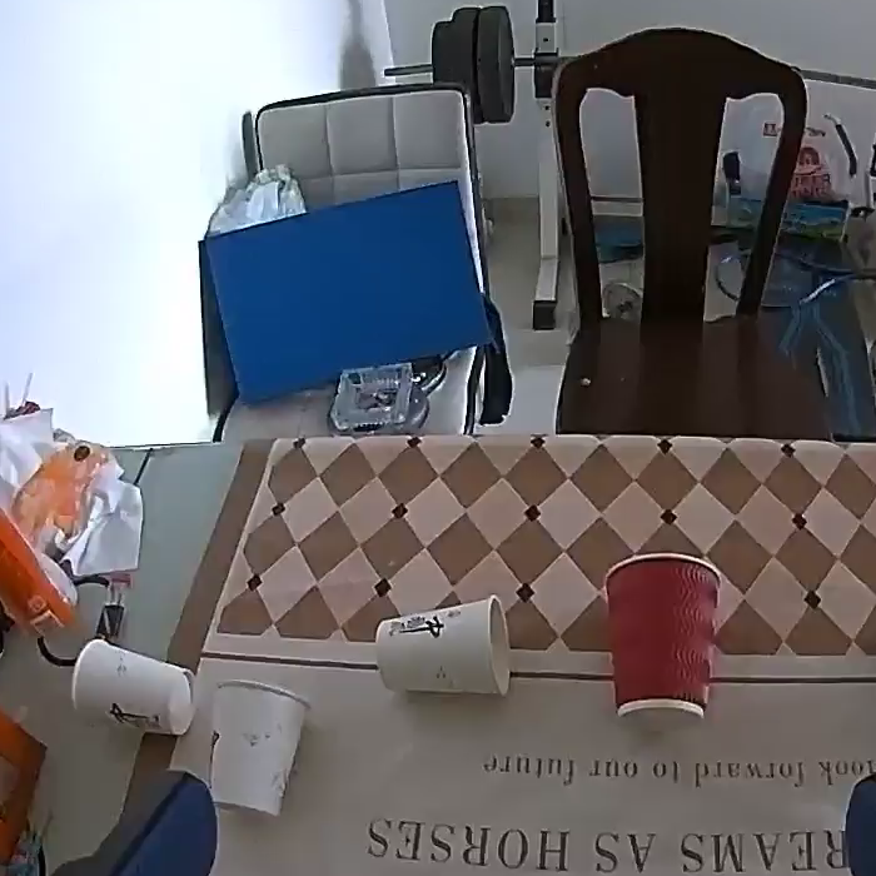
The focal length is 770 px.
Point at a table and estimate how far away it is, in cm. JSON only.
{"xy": [172, 504], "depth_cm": 73.0}
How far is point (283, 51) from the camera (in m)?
1.29
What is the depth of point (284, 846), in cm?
52.0
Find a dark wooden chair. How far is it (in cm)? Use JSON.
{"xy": [685, 254], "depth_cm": 127.9}
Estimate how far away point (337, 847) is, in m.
0.52
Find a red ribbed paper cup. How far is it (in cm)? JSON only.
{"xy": [662, 636], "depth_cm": 53.3}
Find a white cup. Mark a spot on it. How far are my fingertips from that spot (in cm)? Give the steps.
Where the fingertips would meet: pixel (524, 752), depth: about 13.1 cm
White cup: pixel (443, 645), depth: about 54.8 cm
Ahead = object depth - fingertip depth = 54.8 - 13.1 = 41.7 cm
Right of the fingertips: about -5.9 cm
Down from the fingertips: about 3.2 cm
Distance = sqrt(ahead^2 + right^2 + down^2) = sqrt(41.7^2 + (-5.9)^2 + 3.2^2) = 42.2 cm
